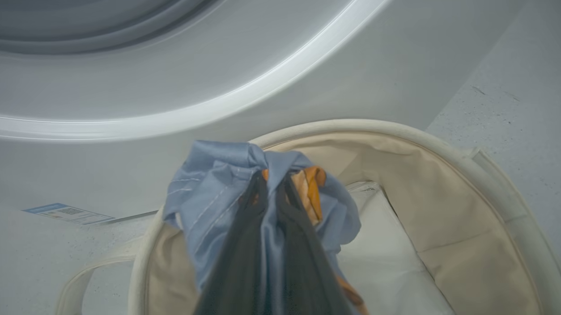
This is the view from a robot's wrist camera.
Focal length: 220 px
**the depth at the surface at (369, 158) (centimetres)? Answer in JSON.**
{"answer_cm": 23.8}

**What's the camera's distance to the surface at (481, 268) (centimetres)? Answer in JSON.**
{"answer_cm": 17.7}

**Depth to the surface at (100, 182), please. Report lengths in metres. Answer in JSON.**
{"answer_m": 0.266}

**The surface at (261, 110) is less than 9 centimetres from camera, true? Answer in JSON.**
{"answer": false}

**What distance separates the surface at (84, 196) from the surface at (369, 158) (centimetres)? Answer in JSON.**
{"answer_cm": 37.2}

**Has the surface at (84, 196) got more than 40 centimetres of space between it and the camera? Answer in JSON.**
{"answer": false}

